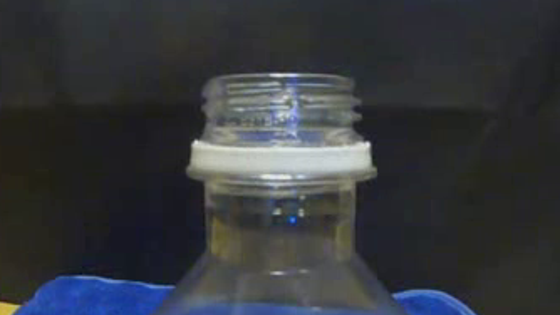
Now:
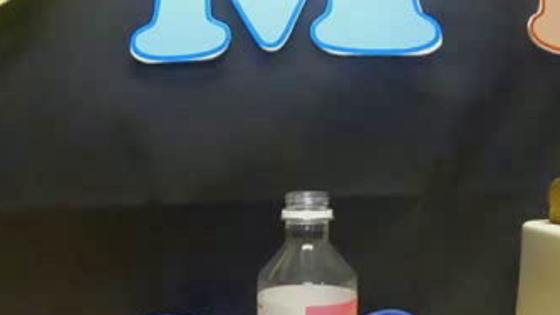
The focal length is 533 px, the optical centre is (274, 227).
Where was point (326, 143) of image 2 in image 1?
[348, 17]
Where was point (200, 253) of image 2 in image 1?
[138, 179]
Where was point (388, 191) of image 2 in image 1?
[442, 102]
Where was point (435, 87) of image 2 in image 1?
out of view
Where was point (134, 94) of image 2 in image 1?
out of view
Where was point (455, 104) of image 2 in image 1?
out of view
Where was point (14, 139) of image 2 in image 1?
out of view
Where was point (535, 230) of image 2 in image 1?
out of view
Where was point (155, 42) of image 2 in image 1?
out of view
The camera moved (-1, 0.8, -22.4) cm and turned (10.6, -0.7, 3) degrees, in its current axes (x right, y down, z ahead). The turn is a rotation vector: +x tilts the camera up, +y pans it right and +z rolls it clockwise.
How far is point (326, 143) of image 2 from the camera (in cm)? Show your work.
Match in image 1: (348, 17)
Lens distortion: too large to triangulate
Depth ~ 56.0 cm
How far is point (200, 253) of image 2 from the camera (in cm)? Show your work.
Match in image 1: (138, 179)
Lens distortion: too large to triangulate
Depth ~ 57.9 cm
